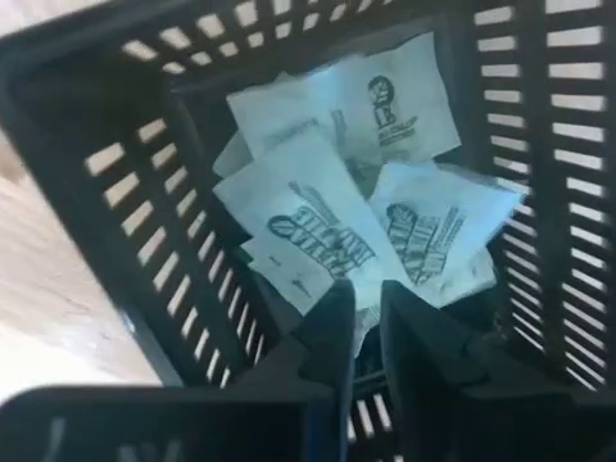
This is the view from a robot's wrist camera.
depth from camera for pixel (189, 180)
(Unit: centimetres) Around 11.9 cm.
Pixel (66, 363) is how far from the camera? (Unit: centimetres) 15.4 cm, roughly.
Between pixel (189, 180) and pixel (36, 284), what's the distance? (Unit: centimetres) About 6.7 cm.
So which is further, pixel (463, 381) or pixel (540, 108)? Pixel (540, 108) is farther.
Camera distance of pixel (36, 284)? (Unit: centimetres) 14.0 cm, roughly.
